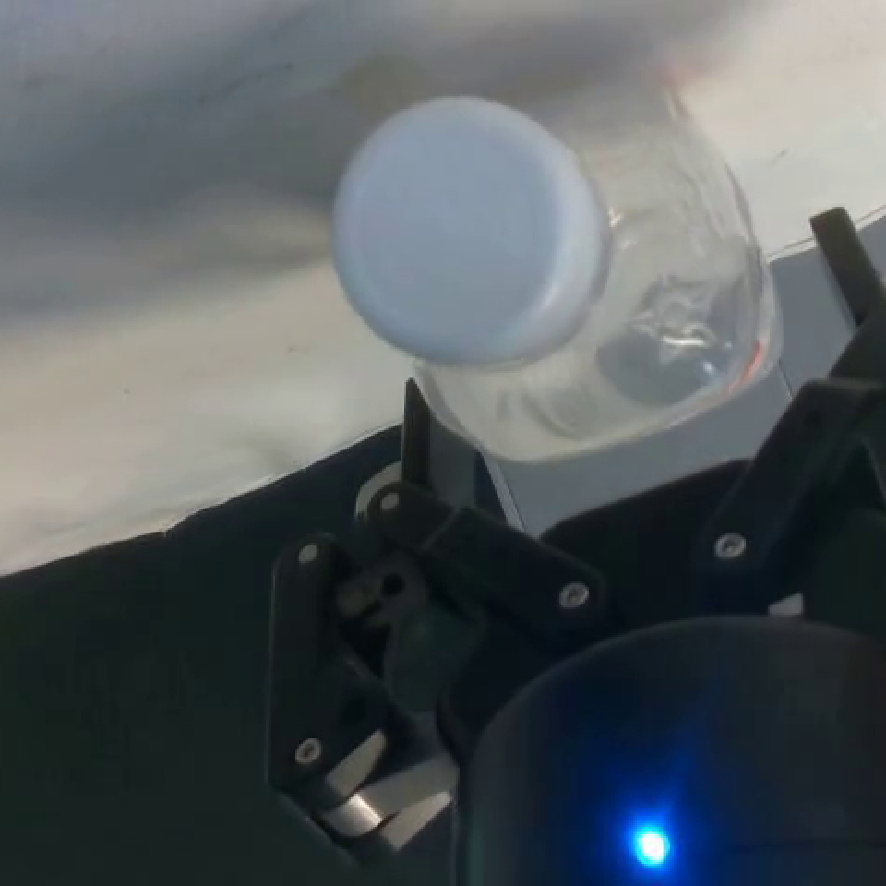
The true width of the white cap is 3.4 cm.
From where the picture was taken, the white cap is about 13.4 cm away.
